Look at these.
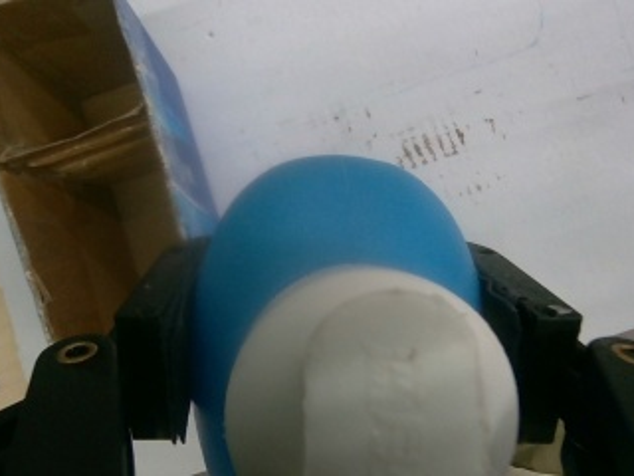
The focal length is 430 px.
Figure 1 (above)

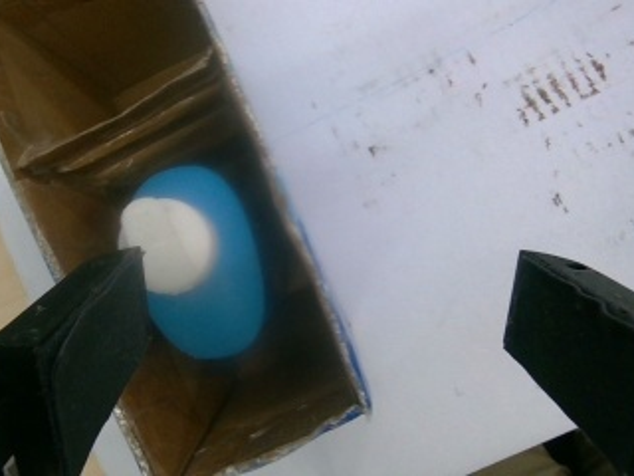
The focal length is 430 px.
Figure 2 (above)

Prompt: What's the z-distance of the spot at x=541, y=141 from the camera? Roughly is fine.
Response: approximately 34 cm

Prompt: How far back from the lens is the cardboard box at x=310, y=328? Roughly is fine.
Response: approximately 33 cm

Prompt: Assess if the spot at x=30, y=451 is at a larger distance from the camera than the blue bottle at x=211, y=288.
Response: no

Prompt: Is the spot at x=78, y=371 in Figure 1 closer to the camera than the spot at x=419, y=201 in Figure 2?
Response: yes

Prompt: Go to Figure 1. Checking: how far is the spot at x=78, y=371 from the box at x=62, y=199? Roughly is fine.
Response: approximately 29 cm

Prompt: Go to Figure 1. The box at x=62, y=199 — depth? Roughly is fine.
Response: approximately 31 cm

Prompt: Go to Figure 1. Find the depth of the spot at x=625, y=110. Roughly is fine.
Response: approximately 45 cm

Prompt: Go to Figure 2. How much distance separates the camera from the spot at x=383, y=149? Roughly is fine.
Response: approximately 34 cm

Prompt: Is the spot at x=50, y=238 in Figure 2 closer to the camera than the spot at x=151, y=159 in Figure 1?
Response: yes

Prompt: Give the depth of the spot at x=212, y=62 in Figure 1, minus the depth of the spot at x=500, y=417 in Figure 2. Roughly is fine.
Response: 8 cm

